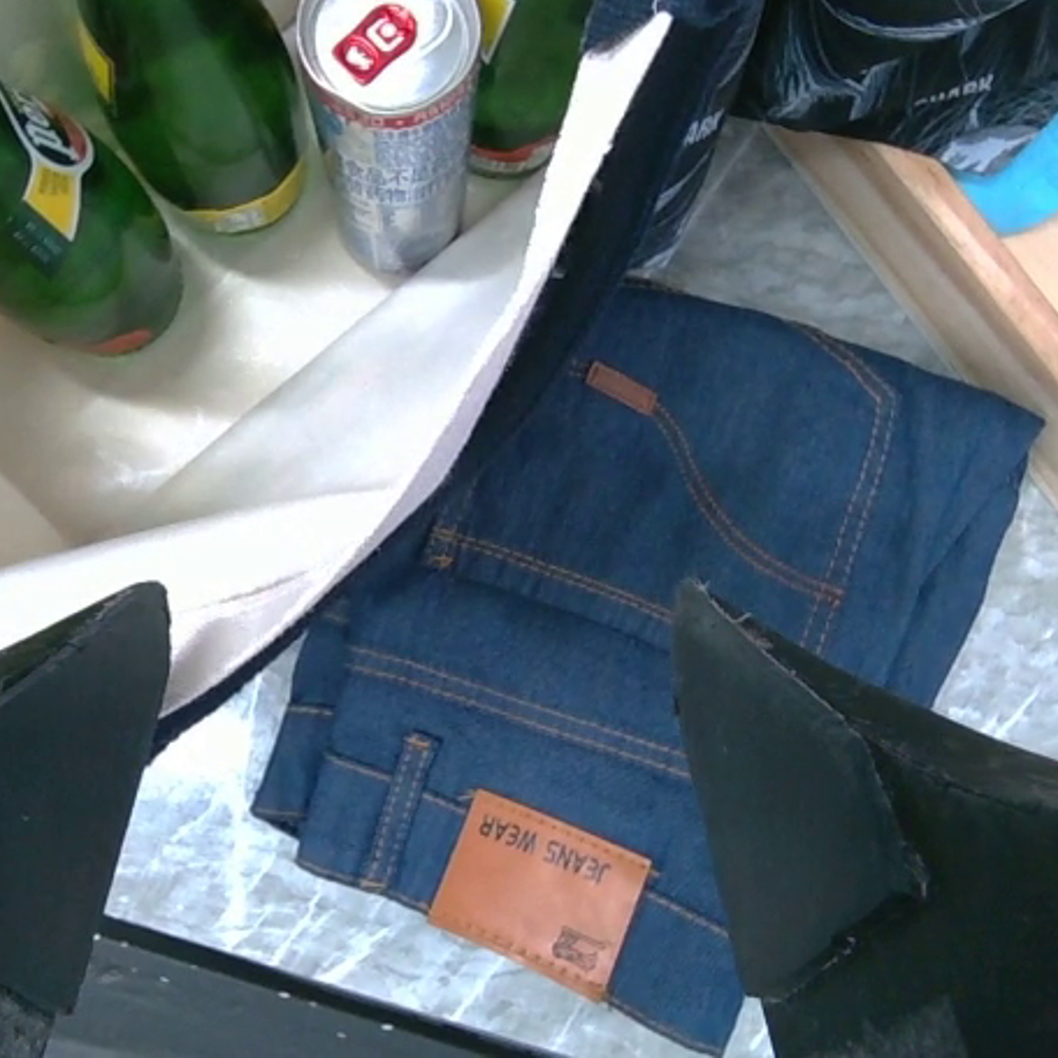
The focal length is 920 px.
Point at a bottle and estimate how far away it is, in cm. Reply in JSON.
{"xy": [29, 205], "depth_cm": 26.2}
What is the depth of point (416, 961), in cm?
35.8
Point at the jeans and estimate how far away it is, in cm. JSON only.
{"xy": [757, 455], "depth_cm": 35.1}
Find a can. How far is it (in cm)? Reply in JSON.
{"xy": [386, 24], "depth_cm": 25.4}
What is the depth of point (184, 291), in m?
0.380
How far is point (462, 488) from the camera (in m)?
0.334
